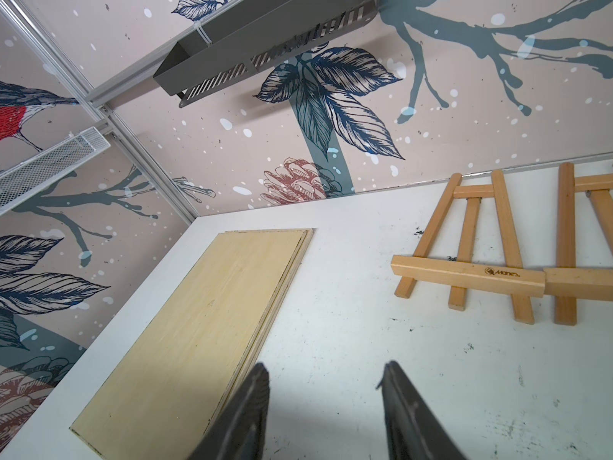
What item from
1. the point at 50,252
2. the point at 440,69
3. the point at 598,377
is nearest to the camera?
the point at 598,377

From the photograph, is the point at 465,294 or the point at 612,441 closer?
the point at 612,441

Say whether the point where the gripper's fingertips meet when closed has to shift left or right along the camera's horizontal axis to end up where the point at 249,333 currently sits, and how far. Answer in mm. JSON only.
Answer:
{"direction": "left", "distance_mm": 105}

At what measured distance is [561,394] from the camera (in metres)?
0.253

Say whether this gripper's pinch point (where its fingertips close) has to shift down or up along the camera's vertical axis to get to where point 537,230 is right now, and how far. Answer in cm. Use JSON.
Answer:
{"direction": "up", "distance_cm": 4.9}

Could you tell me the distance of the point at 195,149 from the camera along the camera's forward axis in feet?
2.604

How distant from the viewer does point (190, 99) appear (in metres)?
0.495

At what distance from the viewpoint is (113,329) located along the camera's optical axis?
69.1 centimetres

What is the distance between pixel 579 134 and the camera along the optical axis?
1.437 feet

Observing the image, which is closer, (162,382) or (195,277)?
(162,382)

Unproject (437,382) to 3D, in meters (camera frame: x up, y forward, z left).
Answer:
(-0.176, 0.310, -0.163)

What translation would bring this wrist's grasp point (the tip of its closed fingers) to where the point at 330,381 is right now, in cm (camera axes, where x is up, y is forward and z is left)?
(-15.2, 27.3, -2.8)

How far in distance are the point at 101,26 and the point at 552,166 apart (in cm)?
101.6

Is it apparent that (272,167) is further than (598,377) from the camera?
Yes

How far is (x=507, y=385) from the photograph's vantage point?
10.95 inches

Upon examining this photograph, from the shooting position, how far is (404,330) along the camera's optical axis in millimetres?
370

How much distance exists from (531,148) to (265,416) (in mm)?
642

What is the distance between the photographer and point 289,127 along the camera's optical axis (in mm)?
645

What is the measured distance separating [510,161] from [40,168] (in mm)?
1050

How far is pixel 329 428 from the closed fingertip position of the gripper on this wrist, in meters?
0.299

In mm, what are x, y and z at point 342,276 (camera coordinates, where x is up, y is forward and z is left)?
(-81, 488, -71)

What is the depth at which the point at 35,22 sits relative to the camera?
0.658 m

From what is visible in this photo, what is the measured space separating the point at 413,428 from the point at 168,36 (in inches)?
30.19

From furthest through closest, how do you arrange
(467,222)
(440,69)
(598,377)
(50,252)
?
(50,252), (440,69), (467,222), (598,377)

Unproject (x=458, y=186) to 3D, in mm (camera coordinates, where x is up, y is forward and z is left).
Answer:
(79, 476, -294)

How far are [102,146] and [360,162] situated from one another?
670mm

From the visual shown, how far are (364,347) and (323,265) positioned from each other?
0.602ft
